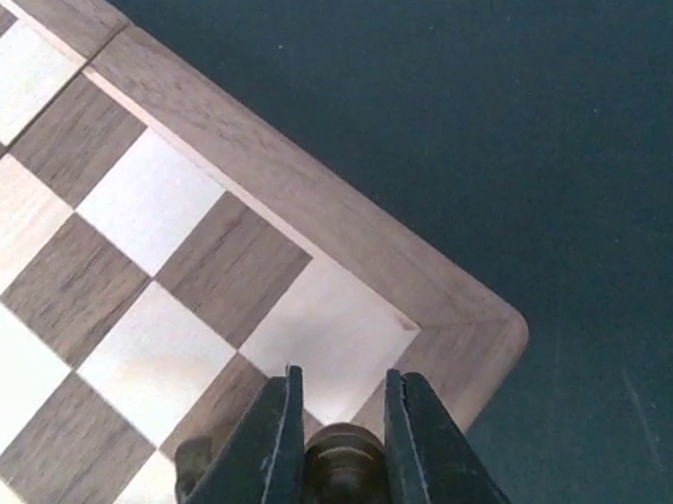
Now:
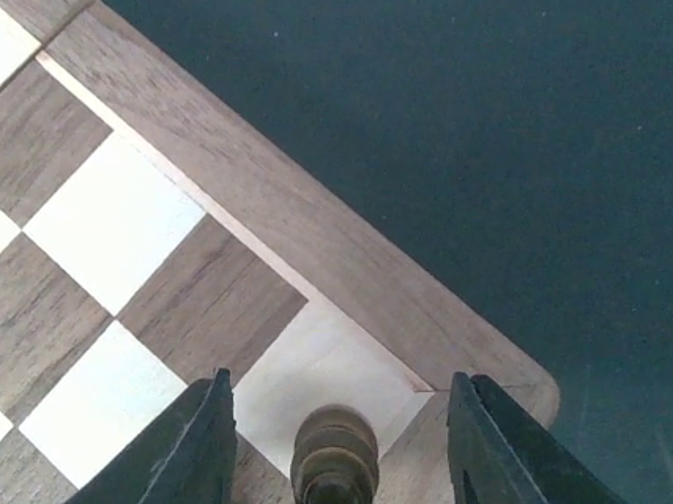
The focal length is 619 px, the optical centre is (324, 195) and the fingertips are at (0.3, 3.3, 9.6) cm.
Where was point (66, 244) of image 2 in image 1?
[112, 220]
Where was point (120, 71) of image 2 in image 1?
[152, 79]
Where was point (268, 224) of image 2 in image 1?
[278, 197]
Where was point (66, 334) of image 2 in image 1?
[114, 293]
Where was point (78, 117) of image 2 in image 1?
[118, 117]
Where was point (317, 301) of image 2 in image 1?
[320, 258]
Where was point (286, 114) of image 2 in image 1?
[291, 111]
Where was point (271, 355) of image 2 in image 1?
[283, 303]
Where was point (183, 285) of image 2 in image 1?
[208, 250]
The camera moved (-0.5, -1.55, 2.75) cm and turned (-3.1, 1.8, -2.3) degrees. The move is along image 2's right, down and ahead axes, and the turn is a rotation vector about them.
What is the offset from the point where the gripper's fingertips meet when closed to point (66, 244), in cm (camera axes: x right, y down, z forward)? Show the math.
Match in image 1: (112, 220)
Lens distortion: small
With the camera's turn undone = (112, 220) rotated by (3.1, -1.8, 2.3) degrees = (90, 178)
Disparity in y = 178 - 244 = -66 px
Pixels from centre = 178 - 195 = -17 px
Depth = (focal length * move down - pixels from centre * move ahead) / disparity = (619 * (-1.55) - (-17) * 2.75) / (-66) = (-959.45 - (-46.75)) / (-66) = -912.7 / (-66) = 13.8 cm
Right of the camera = (x - centre x) * depth / focal length = (66 - 324) * 13.8 / 619 = -5.8 cm
Down from the camera = (y - centre y) * depth / focal length = (244 - 195) * 13.8 / 619 = 1.1 cm
Offset = (right, down, depth) - fingertips = (-5.8, 1.1, 13.8) - (0.3, 3.3, 9.6) = (-6.1, -2.2, 4.2) cm
Between the fingers? no
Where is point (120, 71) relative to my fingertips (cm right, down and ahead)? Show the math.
Match in image 1: (152, 79)
Lens distortion: small
With the camera's turn undone = (152, 79) rotated by (3.1, -1.8, 2.3) degrees = (134, 35)
Disparity in y = 35 - 71 = -36 px
Pixels from centre = 35 - 195 = -160 px
Depth = (focal length * move down - pixels from centre * move ahead) / disparity = (619 * (-1.55) - (-160) * 2.75) / (-36) = (-959.45 - (-440)) / (-36) = -519.45 / (-36) = 14.4 cm
Right of the camera = (x - centre x) * depth / focal length = (120 - 324) * 14.4 / 619 = -4.7 cm
Down from the camera = (y - centre y) * depth / focal length = (71 - 195) * 14.4 / 619 = -2.9 cm
Offset = (right, down, depth) - fingertips = (-4.7, -2.9, 14.4) - (0.3, 3.3, 9.6) = (-5.0, -6.2, 4.8) cm
Between the fingers? no
